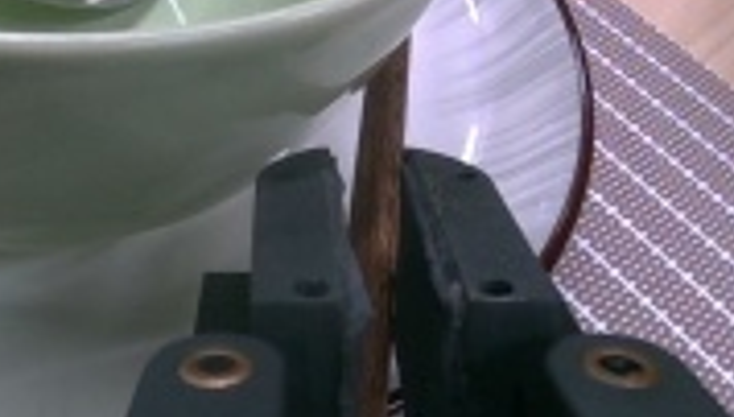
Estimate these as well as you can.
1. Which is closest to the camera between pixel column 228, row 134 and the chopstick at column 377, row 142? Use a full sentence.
From the camera's viewpoint, the closer of pixel column 228, row 134 and the chopstick at column 377, row 142 is pixel column 228, row 134.
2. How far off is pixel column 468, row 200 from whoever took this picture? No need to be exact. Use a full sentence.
Measured from the camera, pixel column 468, row 200 is 9 centimeters away.
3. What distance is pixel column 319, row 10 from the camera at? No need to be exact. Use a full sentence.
Looking through the camera, pixel column 319, row 10 is about 8 centimeters away.
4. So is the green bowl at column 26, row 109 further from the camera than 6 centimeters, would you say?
Yes
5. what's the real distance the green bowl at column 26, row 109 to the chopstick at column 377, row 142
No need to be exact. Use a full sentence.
Between the green bowl at column 26, row 109 and the chopstick at column 377, row 142, the distance is 5 centimeters.
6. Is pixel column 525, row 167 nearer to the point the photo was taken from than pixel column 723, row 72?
Yes
